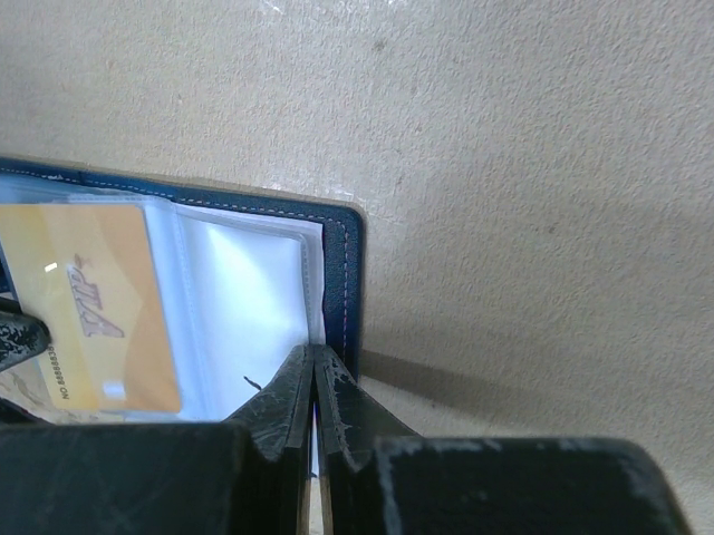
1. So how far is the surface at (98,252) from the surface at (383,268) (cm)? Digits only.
9.6
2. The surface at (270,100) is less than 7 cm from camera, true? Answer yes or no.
No
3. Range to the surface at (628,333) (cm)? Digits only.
11.5
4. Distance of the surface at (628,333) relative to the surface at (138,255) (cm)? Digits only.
14.1
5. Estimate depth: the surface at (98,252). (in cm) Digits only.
15.6
